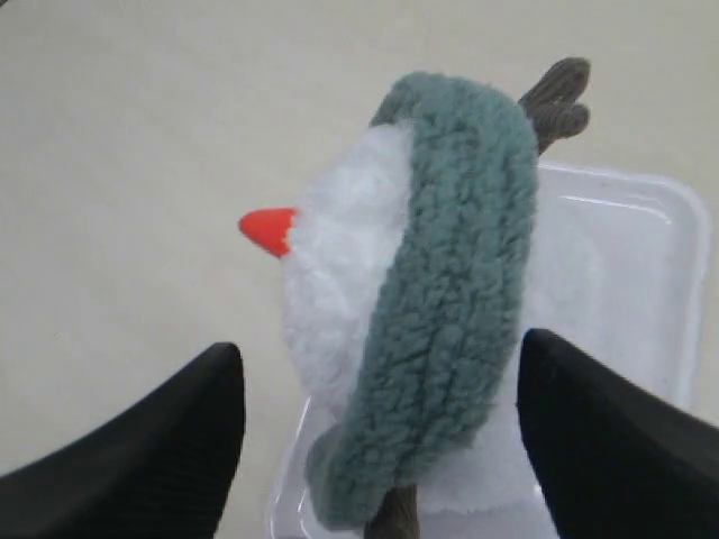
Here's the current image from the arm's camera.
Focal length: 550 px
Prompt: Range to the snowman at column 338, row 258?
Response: 16.6 centimeters.

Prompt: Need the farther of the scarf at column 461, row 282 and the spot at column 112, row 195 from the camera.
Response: The spot at column 112, row 195.

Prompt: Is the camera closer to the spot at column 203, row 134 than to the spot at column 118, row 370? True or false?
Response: False.

